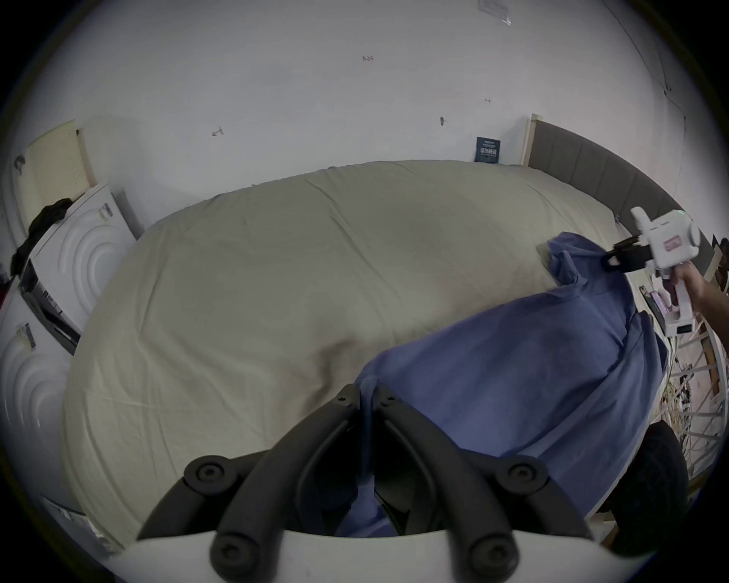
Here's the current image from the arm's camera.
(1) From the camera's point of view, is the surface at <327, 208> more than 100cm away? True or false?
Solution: false
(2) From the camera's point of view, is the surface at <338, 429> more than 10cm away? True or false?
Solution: false
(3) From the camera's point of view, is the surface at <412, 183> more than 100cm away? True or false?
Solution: false
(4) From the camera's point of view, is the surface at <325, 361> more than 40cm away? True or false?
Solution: false
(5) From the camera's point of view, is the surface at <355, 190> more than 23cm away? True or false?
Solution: true
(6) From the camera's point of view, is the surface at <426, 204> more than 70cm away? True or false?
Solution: false
